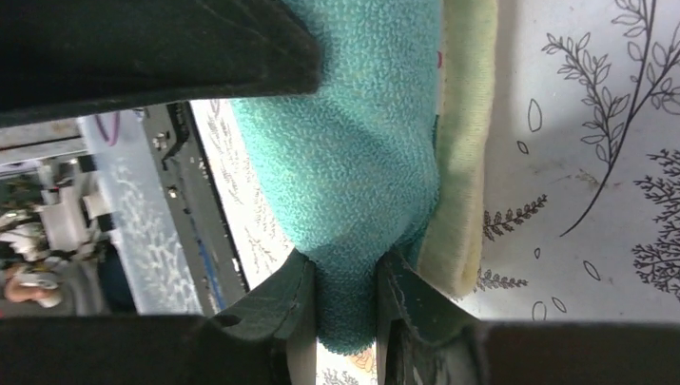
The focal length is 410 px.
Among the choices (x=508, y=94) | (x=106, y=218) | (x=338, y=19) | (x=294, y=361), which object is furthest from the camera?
(x=106, y=218)

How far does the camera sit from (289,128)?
0.102m

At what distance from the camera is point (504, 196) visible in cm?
12.2

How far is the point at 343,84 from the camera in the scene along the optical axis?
0.097m

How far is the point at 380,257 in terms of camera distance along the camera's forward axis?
11.5cm

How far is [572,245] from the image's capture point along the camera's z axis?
110 millimetres

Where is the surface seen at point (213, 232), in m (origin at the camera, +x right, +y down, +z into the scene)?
(-0.099, 0.031, 0.327)

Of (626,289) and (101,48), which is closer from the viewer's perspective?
(101,48)

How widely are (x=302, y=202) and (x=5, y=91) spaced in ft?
0.215

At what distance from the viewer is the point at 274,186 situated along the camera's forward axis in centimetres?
11.3

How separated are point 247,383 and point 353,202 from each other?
0.064 metres

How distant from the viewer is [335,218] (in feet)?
0.363

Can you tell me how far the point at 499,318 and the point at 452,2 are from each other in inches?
3.88

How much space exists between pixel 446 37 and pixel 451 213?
0.051 meters

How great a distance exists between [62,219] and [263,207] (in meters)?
0.850

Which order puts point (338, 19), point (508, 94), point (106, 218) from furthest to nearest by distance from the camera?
point (106, 218) → point (508, 94) → point (338, 19)

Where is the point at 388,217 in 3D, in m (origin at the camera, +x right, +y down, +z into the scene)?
(0.013, 0.007, 0.114)

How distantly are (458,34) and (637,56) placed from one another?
4.1 cm

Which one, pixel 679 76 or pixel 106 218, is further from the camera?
pixel 106 218

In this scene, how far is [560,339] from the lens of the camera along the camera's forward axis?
0.032 metres

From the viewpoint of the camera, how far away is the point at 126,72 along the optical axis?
8.3 centimetres

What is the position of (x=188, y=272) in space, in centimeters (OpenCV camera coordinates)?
(-14.6, 7.7, 40.3)

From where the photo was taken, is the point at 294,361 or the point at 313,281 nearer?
the point at 294,361
